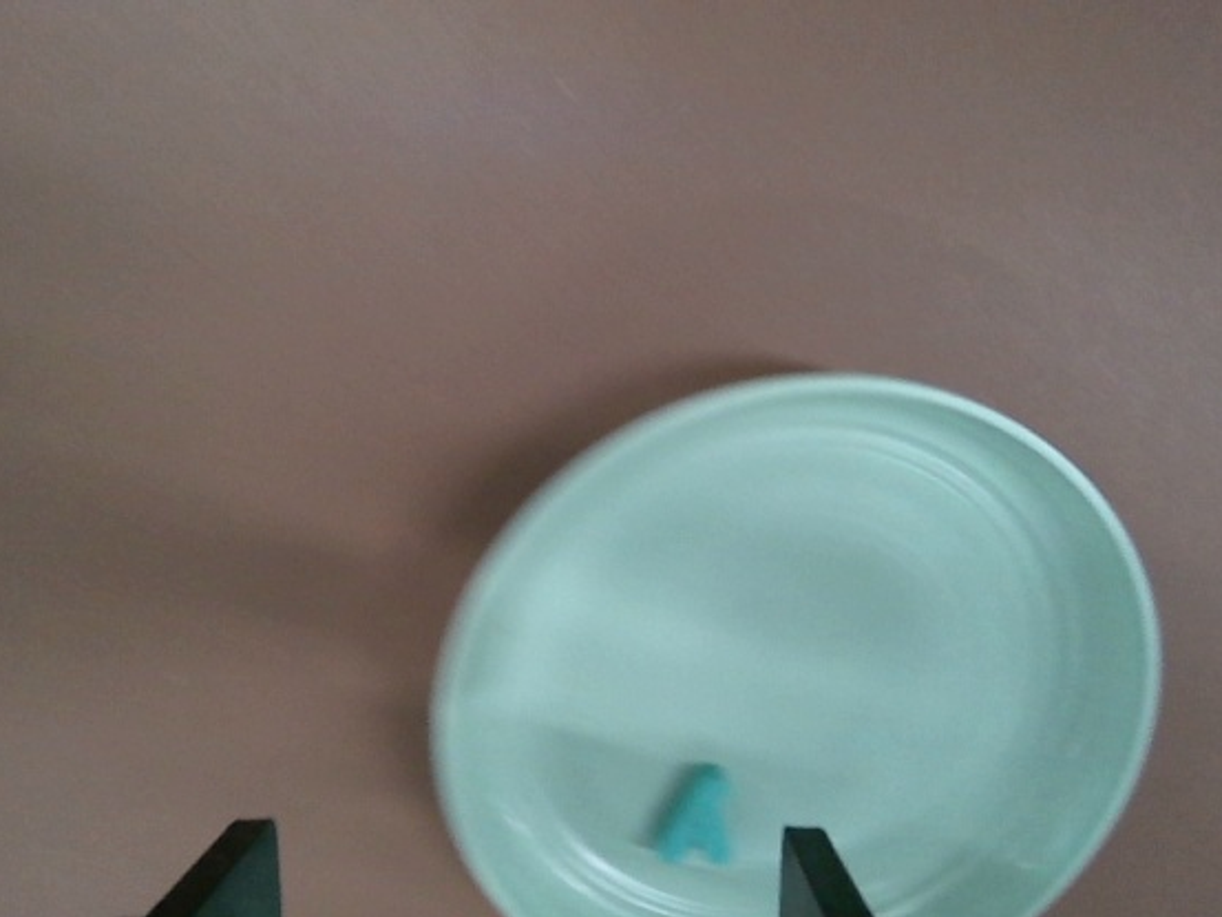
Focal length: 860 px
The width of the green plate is 0.198 m.
